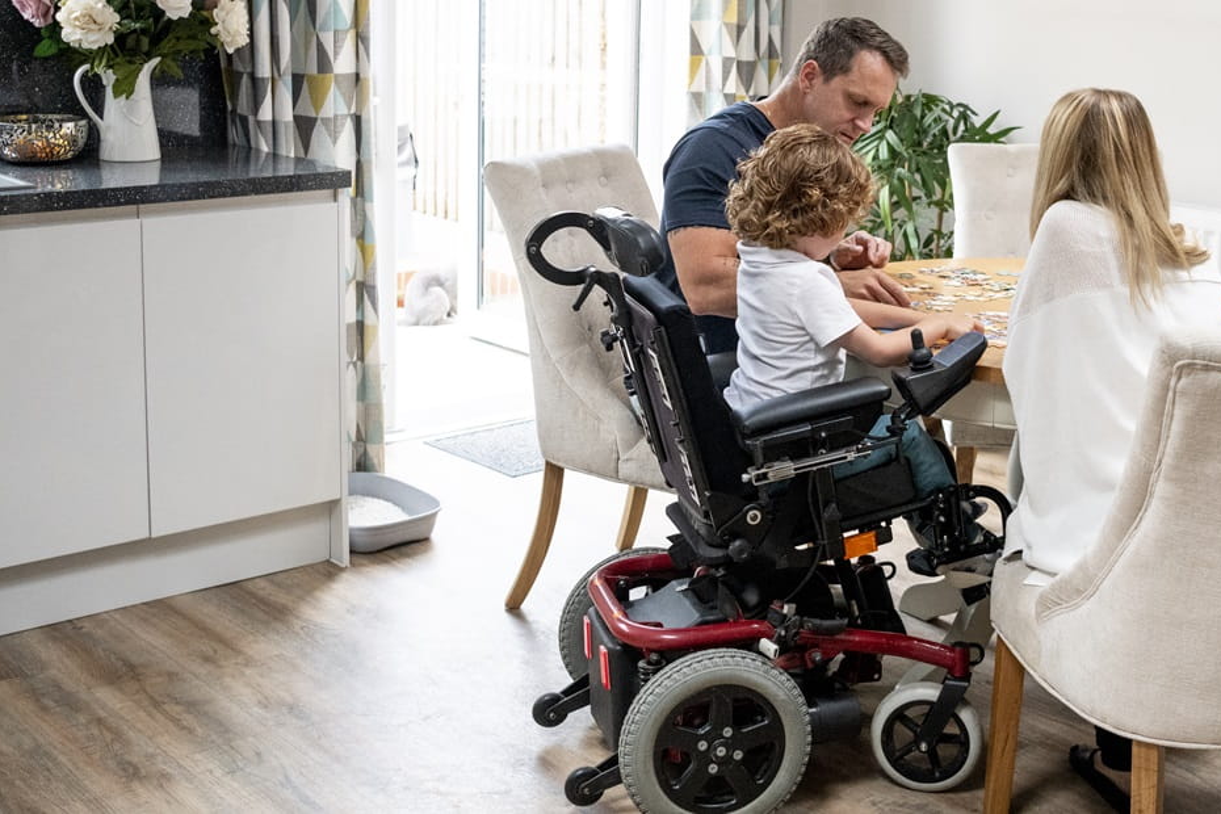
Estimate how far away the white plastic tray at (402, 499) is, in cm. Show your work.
Endpoints: (349, 510), (441, 510)
True size ≈ 20.7 cm
Size in pixels = 441 - 349 = 92 px
Focal length ≈ 1630 px
Depth = focal length × true size / size in pixels = 1630 × 20.7 / 92 = 366.8 cm
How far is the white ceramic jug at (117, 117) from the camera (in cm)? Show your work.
Endpoints: (151, 60), (151, 162)
True size ≈ 20.7 cm
Size in pixels = 162 - 60 = 102 px
Depth = focal length × true size / size in pixels = 1630 × 20.7 / 102 = 330.8 cm
